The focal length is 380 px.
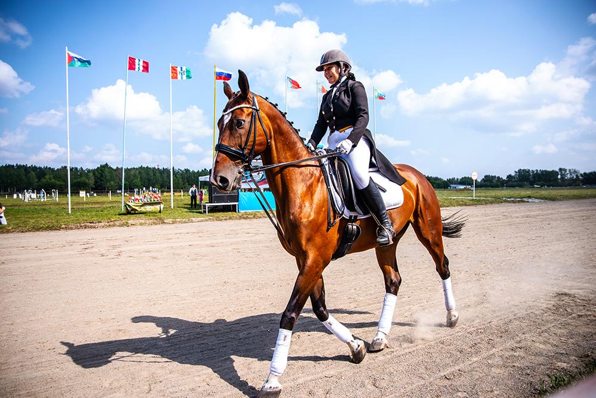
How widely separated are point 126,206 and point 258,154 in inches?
1041

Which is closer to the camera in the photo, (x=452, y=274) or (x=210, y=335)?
(x=210, y=335)

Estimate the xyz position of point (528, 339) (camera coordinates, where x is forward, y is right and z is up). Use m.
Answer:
(5.00, 3.07, -1.87)

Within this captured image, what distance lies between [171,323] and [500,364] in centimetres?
468

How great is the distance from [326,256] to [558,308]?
4570 millimetres

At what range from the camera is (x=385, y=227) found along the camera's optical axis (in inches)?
189

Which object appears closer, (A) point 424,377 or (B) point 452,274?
(A) point 424,377

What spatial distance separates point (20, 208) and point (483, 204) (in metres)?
45.7

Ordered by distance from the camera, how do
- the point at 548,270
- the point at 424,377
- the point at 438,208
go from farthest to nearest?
the point at 548,270, the point at 438,208, the point at 424,377

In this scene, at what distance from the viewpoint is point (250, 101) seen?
4035 mm

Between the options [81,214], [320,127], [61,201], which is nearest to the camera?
[320,127]

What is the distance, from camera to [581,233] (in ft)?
48.8

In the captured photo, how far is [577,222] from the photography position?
18.8 metres

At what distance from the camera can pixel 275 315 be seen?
641cm

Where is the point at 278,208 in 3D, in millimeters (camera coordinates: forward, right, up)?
(4305, -222, -113)

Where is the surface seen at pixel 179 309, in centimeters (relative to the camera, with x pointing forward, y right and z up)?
(676, -214, -199)

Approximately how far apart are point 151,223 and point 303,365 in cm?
1982

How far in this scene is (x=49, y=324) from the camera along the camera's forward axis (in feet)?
19.8

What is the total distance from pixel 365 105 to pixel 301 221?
5.40ft

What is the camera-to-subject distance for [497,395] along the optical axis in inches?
146

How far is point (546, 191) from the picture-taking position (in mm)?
69188

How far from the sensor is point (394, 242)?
582 cm
